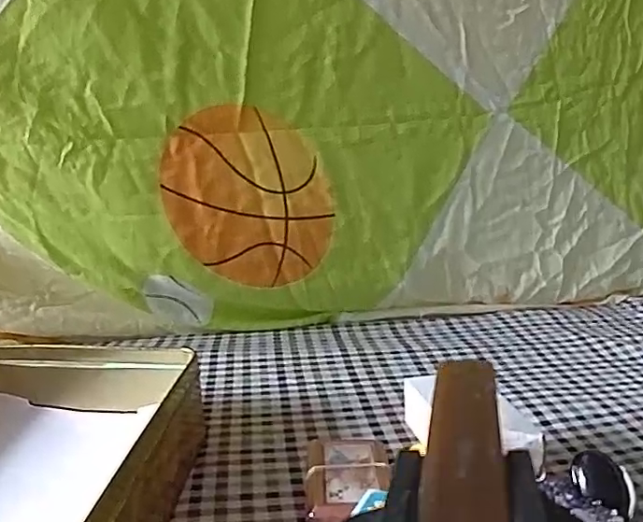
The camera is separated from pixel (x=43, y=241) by 47.1 cm.
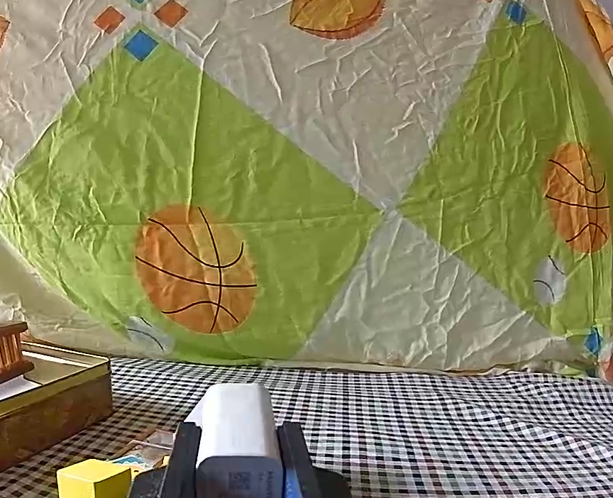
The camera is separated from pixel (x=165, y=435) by 29.3 cm.
